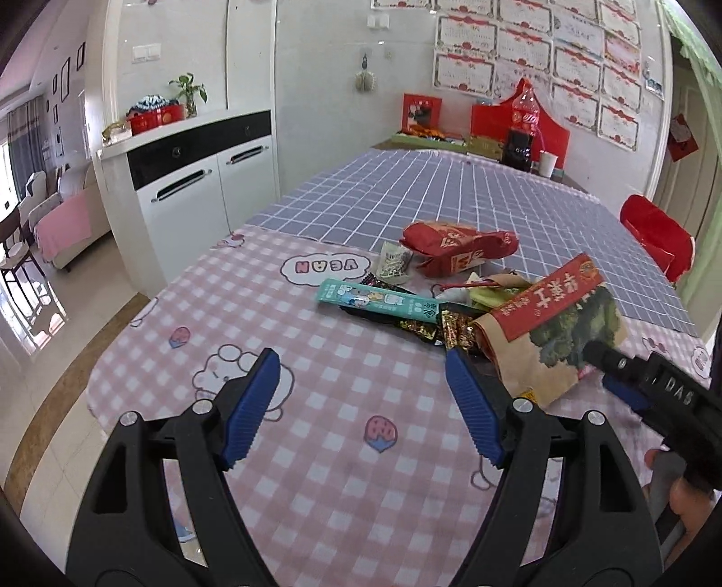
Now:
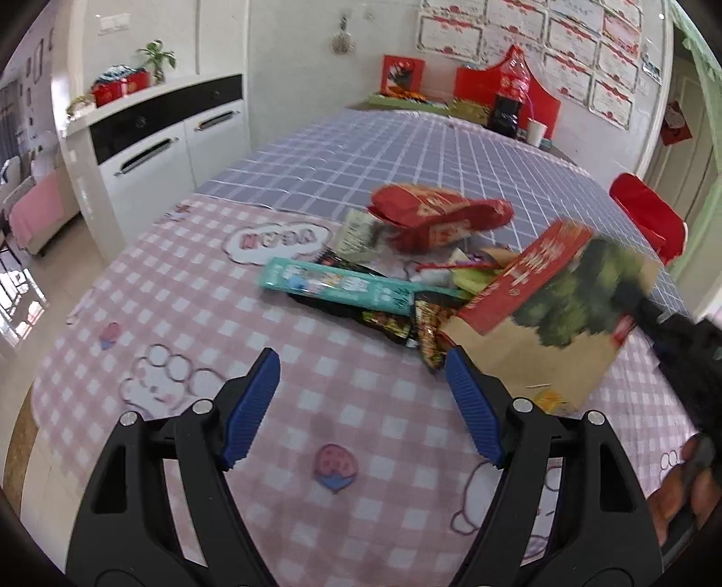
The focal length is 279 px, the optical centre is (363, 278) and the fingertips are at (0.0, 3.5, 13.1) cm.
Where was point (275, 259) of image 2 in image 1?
[328, 280]
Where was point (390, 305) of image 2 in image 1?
[420, 315]
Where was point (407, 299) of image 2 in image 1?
[434, 310]
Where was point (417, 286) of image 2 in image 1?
[441, 300]
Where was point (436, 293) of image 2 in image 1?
[456, 305]
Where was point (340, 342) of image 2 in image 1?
[382, 342]
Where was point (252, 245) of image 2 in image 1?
[304, 270]
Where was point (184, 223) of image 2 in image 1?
[241, 249]
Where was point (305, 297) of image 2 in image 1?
[355, 309]
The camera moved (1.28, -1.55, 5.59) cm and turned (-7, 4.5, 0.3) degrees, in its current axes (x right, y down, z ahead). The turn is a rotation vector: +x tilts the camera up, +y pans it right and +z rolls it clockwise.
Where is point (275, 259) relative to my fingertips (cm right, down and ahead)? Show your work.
In image 1: (328, 280)
Lens distortion: too large to triangulate
Estimated depth ≈ 20.0 cm
Right of the camera ≈ -6.5 cm
Down from the camera ≈ -1.4 cm
From the fingertips = (right, down, depth) - fingertips = (-6.5, -1.4, 20.0) - (0.0, 3.5, 13.1) = (-6.5, -4.9, 6.9) cm
Between the fingers? no
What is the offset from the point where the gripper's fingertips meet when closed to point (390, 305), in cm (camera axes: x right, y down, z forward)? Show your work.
In image 1: (420, 315)
Lens distortion: small
Without the rotation = (420, 315) rotated by (7, -4.5, -0.3) degrees = (397, 280)
Disparity in y = 280 - 305 = -25 px
Pixels from centre = 280 - 278 = 2 px
Depth = (focal length × move down - pixels from centre × move ahead) / disparity = (279 × (-1.55) - 2 × 5.59) / (-25) = (-432.45 - 11.18) / (-25) = -443.63 / (-25) = 17.7 cm
Right of the camera = (x - centre x) × depth / focal length = (390 - 363) × 17.7 / 279 = 1.7 cm
Down from the camera = (y - centre y) × depth / focal length = (305 - 278) × 17.7 / 279 = 1.7 cm
From the fingertips = (right, down, depth) - fingertips = (1.7, 1.7, 17.7) - (0.0, 3.5, 13.1) = (1.7, -1.8, 4.6) cm
Between the fingers? no
